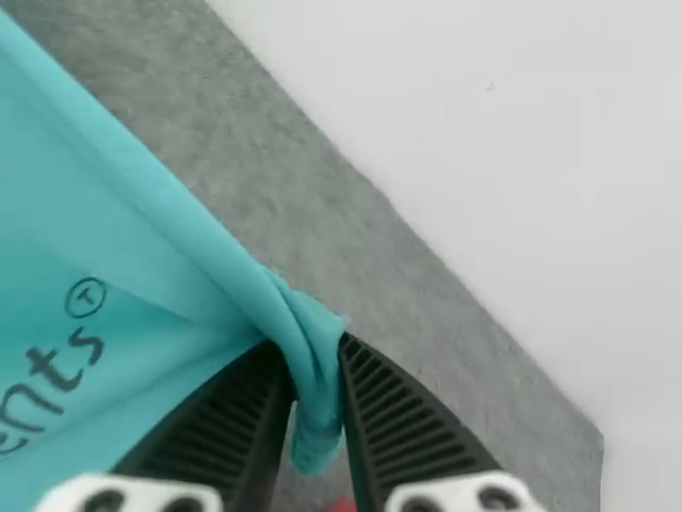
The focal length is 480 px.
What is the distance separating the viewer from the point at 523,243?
1.428ft

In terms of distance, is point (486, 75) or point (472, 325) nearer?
point (486, 75)

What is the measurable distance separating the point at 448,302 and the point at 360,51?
227 mm

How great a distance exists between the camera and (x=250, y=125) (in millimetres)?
348

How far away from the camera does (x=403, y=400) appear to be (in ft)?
0.326

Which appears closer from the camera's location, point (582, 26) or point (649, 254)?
point (582, 26)

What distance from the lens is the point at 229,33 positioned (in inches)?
14.24

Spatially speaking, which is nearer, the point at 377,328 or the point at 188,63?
the point at 188,63

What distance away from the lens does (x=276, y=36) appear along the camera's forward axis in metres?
0.377

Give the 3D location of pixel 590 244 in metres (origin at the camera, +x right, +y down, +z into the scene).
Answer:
(0.206, -0.010, 0.415)

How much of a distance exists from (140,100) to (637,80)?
32.2 cm

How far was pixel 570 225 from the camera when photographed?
409 millimetres

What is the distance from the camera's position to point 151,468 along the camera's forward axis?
79 mm

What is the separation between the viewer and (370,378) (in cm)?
10.7

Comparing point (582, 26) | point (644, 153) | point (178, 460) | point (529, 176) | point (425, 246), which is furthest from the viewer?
point (425, 246)

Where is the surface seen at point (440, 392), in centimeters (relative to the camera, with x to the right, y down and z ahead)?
(7.3, 11.2, 39.7)

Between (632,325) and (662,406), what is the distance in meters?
0.125

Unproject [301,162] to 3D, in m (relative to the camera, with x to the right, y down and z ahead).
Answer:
(-0.039, -0.072, 0.370)

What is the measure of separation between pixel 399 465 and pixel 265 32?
1.200 feet

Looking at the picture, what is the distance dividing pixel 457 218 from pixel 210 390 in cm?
36.7

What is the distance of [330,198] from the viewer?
0.380m

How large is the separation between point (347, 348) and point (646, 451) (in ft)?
1.792

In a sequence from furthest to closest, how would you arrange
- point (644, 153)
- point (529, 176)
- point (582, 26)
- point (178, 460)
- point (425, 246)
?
1. point (425, 246)
2. point (529, 176)
3. point (644, 153)
4. point (582, 26)
5. point (178, 460)
